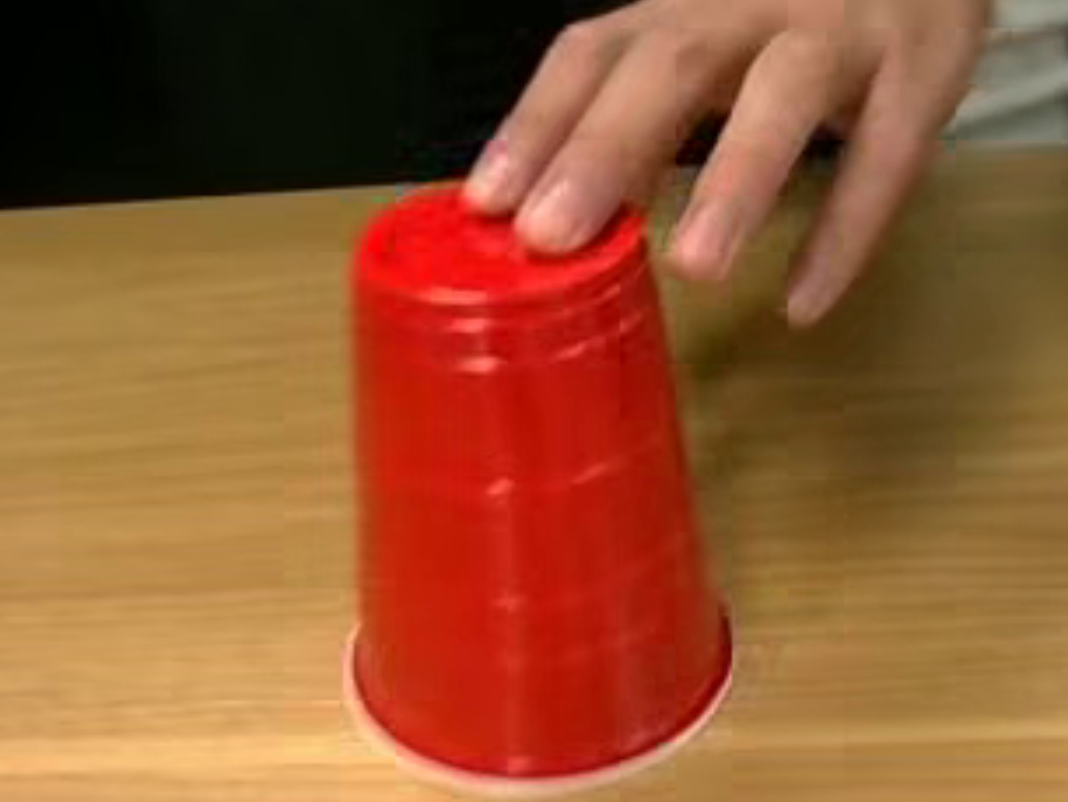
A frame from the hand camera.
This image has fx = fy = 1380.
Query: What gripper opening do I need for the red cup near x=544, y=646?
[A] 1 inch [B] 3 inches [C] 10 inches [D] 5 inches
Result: [B] 3 inches
